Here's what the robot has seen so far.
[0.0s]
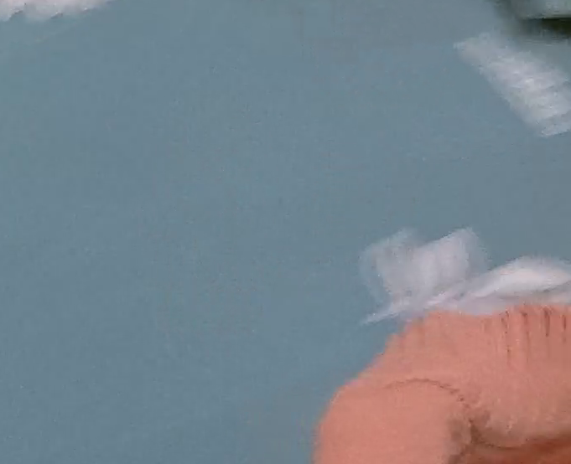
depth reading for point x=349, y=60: 41.7 centimeters.
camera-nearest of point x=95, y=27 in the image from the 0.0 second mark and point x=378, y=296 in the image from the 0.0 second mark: Point x=378, y=296 in the image from the 0.0 second mark.
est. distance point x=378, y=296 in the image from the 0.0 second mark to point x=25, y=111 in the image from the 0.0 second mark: 19.7 centimeters.
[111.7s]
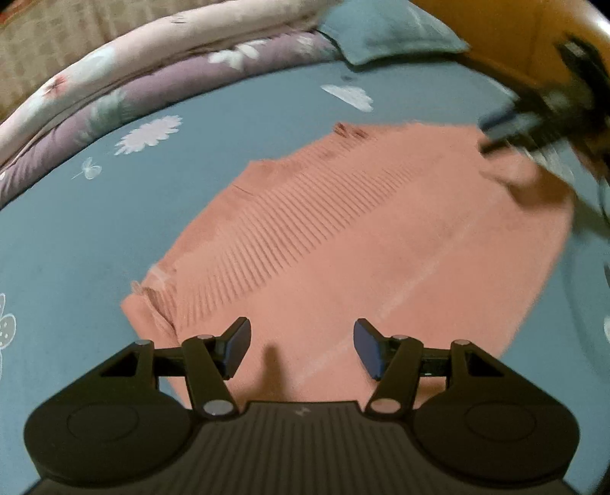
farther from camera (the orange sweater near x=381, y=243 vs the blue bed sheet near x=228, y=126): The blue bed sheet.
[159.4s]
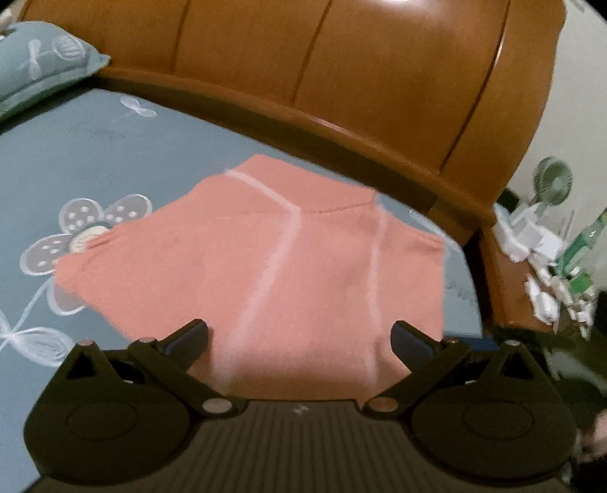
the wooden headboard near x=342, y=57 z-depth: 34.8 centimeters.
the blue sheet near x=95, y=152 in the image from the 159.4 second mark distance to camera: 31.1 centimeters.
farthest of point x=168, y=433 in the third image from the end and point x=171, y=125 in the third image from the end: Point x=171, y=125 in the third image from the end.
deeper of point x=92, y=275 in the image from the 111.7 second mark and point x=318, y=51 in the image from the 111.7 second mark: Point x=318, y=51 in the image from the 111.7 second mark.
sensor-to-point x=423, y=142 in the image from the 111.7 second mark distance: 33.5 centimeters.
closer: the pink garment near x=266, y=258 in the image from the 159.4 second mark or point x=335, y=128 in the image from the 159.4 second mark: The pink garment near x=266, y=258 in the image from the 159.4 second mark.
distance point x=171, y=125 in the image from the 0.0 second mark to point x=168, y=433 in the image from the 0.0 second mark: 17.1 centimeters.
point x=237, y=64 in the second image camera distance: 54.2 centimeters.
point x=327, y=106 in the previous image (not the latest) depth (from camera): 43.4 centimeters.
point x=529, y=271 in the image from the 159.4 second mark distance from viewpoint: 39.3 centimeters.
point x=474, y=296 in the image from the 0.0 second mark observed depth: 27.2 centimeters.
